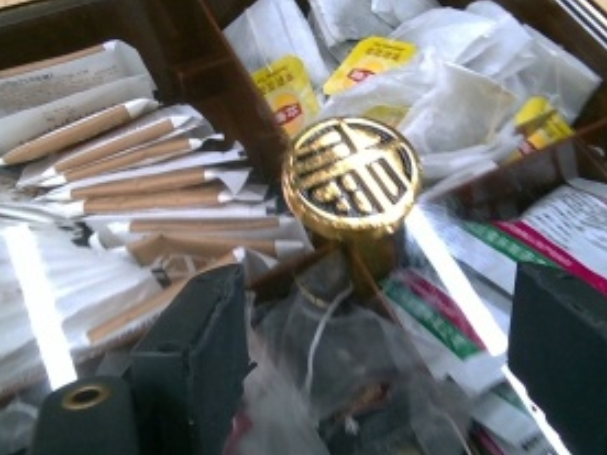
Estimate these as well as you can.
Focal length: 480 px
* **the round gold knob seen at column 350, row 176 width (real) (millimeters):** 31
